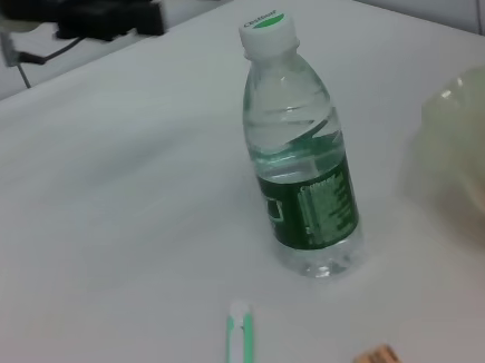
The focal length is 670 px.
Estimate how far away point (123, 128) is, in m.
0.72
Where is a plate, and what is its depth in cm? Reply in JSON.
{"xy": [475, 128], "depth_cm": 50.5}
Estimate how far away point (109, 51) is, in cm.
93.3
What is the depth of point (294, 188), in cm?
40.8
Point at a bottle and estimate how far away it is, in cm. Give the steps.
Position in the image: (299, 163)
Opposite edges: (250, 157), (342, 132)
Size in the image = sqrt((342 - 250)^2 + (157 - 132)^2) = 95 px
Real size ≈ 5.8 cm
Distance = focal length * real size / size in the image = 670 * 5.8 / 95 = 40.9 cm
